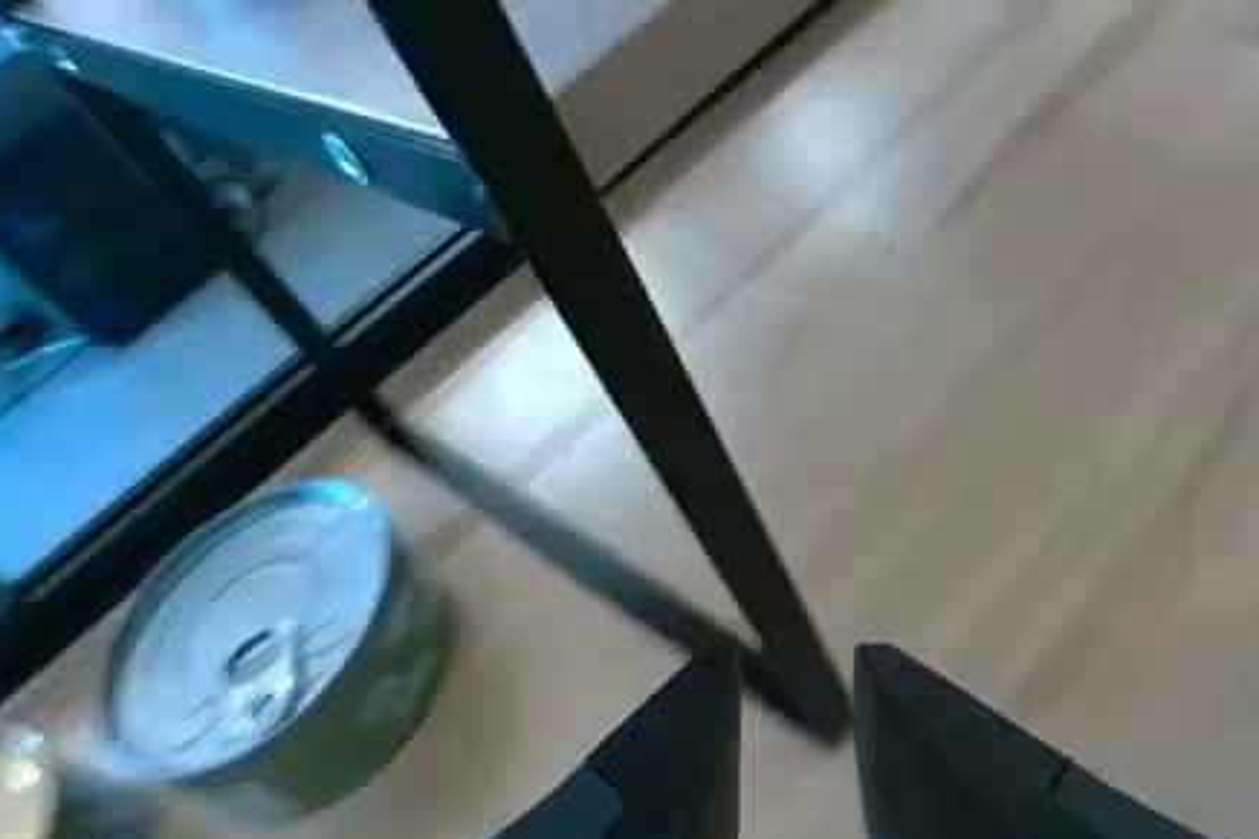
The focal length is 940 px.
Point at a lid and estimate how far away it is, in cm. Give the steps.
Position in the image: (261, 597)
Endpoints: (122, 750), (371, 500)
Span in pixels = sqrt((371 - 122)^2 + (750 - 500)^2) = 353 px
Physical span ≈ 8.4 cm
Depth = focal length * physical span / span in pixels = 940 * 8.4 / 353 = 22.4 cm
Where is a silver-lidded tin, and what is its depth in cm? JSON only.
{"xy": [282, 652], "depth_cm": 22.8}
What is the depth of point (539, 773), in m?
0.221
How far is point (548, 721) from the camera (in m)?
0.229
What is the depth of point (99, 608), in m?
0.308
